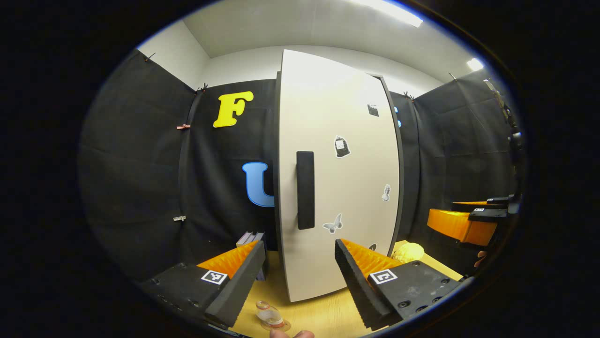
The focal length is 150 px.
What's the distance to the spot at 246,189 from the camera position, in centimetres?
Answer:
Approximately 88.0cm.
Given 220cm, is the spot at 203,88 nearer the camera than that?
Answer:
Yes
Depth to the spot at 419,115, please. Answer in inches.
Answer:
It's 39.9in away.
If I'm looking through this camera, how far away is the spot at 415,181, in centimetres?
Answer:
The camera is 99.4cm from the spot at 415,181.
